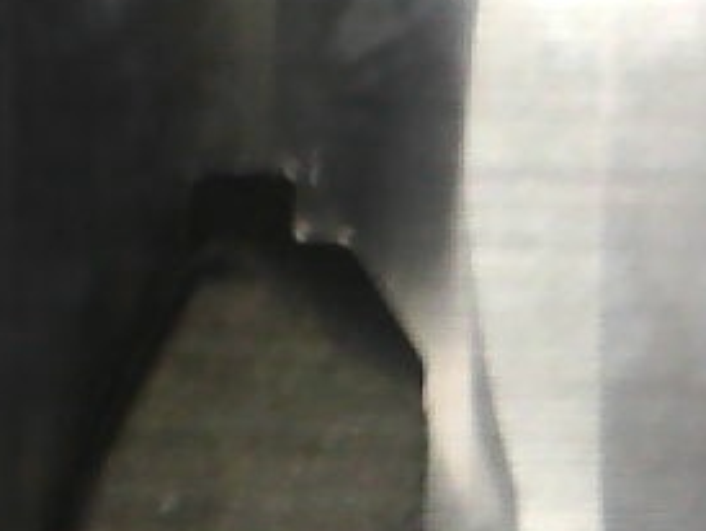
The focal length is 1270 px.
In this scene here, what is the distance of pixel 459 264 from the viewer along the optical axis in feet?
0.43

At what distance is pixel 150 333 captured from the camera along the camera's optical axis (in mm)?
116

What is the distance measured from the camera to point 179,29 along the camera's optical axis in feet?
0.40

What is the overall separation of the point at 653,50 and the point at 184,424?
5.9 centimetres

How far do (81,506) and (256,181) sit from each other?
0.04m

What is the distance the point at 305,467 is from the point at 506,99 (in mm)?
42

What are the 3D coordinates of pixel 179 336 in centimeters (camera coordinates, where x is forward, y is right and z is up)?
(10.9, -1.5, -0.6)

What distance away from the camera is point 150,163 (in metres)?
0.12

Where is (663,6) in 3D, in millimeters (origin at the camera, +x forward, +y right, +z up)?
(130, 30, 25)

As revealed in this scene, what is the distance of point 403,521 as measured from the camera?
0.12 meters

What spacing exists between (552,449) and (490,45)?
42 mm

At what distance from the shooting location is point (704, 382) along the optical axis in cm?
13.8

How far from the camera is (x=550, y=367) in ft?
0.44

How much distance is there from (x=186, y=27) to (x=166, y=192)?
1.6cm

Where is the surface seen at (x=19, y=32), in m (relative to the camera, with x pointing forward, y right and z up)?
(0.118, -0.031, 0.022)

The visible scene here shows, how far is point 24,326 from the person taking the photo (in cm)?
12.3

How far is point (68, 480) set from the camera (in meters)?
0.12
